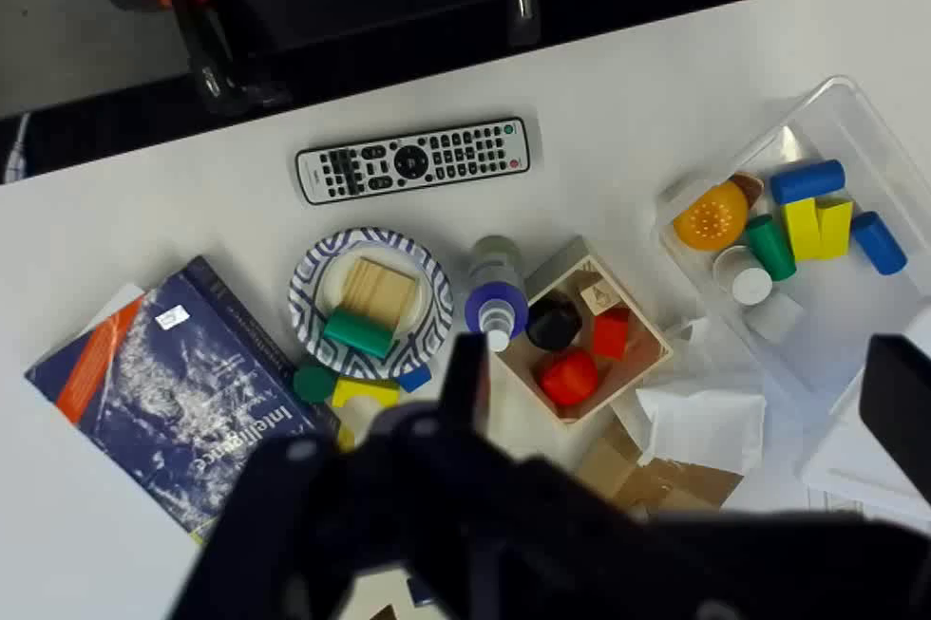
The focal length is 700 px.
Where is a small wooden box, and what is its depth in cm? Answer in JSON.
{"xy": [563, 274], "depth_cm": 61.3}
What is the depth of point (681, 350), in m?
0.698
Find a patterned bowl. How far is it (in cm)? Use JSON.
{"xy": [416, 343], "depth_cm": 65.7}
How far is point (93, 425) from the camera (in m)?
0.644
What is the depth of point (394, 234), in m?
0.620
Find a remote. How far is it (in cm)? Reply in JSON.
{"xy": [433, 158], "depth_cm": 60.7}
